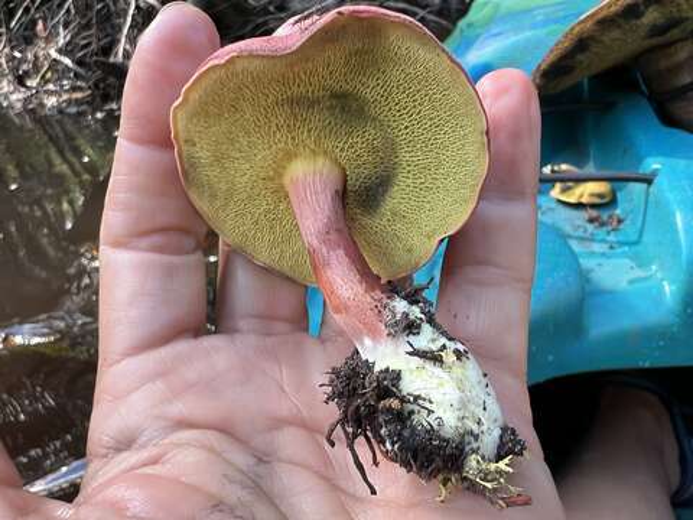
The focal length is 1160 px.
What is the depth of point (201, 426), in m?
0.231
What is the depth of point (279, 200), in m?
0.264
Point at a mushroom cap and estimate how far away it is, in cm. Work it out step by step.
Location: (342, 122)
Edges: (175, 133), (487, 139)
Size in pixels = sqrt((487 - 175)**2 + (139 - 133)**2) = 312 px
Physical size ~ 6.6 cm
Depth = focal length * physical size / size in pixels = 1160 * 6.6 / 312 = 24.5 cm
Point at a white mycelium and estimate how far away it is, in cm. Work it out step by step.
Location: (441, 382)
Edges: (386, 309), (497, 449)
Size in pixels = sqrt((497 - 386)**2 + (449 - 309)**2) = 179 px
Physical size ~ 3.4 cm
Depth = focal length * physical size / size in pixels = 1160 * 3.4 / 179 = 22.0 cm
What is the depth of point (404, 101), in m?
0.239
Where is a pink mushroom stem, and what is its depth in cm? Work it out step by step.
Location: (335, 249)
Edges: (302, 159), (370, 340)
Size in pixels = sqrt((370 - 302)**2 + (340 - 159)**2) = 193 px
Physical size ~ 4.0 cm
Depth = focal length * physical size / size in pixels = 1160 * 4.0 / 193 = 24.0 cm
